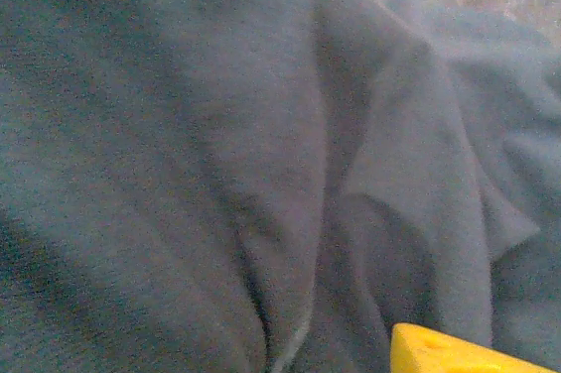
Relative to my fingers, the cloth at <263, 169> is on my left.
In the gripper's own frame, the cloth at <263, 169>'s up/down displacement from the approach line is 3.6 cm up.
Counting only the direction the gripper points, the cloth at <263, 169> is ahead of the jaw tips by 2.2 cm.
